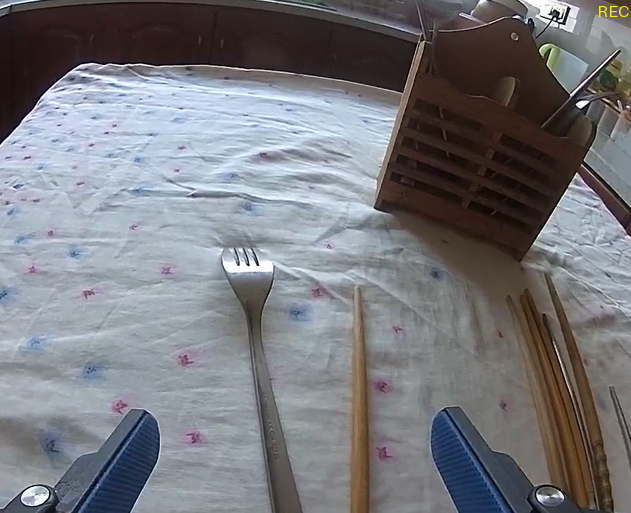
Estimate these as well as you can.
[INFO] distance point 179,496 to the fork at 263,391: 6 cm
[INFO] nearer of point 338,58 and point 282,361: Point 282,361
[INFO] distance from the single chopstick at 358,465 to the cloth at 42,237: 22 cm
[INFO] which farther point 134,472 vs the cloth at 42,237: The cloth at 42,237
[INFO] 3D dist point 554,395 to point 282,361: 17 cm
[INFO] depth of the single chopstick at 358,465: 16 cm
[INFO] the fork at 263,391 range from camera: 18 cm
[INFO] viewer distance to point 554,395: 22 cm
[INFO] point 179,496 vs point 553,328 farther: Point 553,328
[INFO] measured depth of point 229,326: 20 cm
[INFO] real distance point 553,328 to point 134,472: 29 cm
